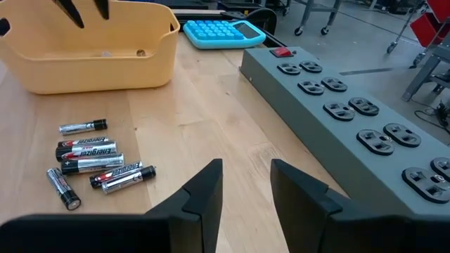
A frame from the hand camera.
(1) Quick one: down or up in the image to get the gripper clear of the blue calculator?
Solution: down
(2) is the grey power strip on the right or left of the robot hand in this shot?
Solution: right
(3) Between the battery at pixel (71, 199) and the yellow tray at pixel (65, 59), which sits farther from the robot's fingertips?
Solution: yellow tray
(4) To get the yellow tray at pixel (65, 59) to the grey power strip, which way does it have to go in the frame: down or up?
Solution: down
